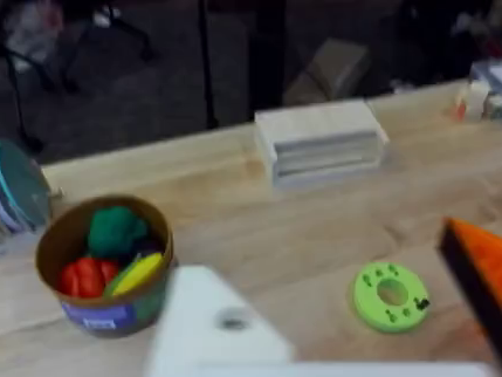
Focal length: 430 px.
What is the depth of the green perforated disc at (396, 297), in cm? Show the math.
Actual size ≈ 9.1 cm
Edges: (352, 297), (428, 297)
Size in the image = 428 - 352 = 76 px
Depth = focal length · actual size / size in the image = 430 · 9.1 / 76 = 51.5 cm
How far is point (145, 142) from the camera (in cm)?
204.3
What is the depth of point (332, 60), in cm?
234.0
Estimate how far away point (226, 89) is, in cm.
229.0
